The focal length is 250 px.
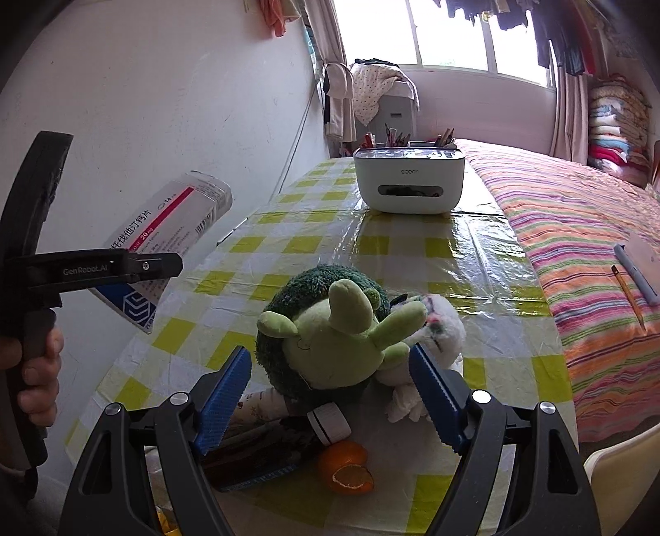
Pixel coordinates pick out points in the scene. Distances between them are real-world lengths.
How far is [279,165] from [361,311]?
1.064 metres

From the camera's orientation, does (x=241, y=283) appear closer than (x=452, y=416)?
No

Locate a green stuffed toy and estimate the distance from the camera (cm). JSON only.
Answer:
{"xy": [326, 333], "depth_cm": 14.4}

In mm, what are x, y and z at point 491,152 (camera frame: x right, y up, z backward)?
(716, 568, -852)

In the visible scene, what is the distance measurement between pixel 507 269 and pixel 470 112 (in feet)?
8.253

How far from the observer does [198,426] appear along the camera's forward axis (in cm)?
6.6

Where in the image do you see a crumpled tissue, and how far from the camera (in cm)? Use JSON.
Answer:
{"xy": [406, 406], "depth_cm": 16.1}

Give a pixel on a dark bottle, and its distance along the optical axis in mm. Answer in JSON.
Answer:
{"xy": [255, 458], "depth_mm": 137}

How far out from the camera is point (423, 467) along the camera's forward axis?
0.467 feet

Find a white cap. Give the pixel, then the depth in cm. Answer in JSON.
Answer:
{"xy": [330, 422], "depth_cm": 15.6}

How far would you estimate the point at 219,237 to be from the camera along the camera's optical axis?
74.9 cm

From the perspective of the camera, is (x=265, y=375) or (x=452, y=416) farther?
(x=265, y=375)

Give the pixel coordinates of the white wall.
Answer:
(165, 83)

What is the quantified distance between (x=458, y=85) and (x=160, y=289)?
280.4 cm

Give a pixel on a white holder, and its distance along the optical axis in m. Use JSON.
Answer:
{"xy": [408, 181], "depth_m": 0.389}

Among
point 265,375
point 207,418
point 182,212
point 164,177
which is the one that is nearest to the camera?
point 207,418

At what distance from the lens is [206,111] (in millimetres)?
584

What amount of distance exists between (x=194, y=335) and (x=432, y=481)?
30.5cm

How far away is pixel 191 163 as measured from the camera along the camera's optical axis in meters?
0.589

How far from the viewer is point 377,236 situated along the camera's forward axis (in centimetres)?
41.2

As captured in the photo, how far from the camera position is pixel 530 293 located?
0.827ft

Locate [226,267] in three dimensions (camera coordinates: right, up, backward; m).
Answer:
(-0.175, 0.022, -0.405)

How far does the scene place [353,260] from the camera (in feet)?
1.201
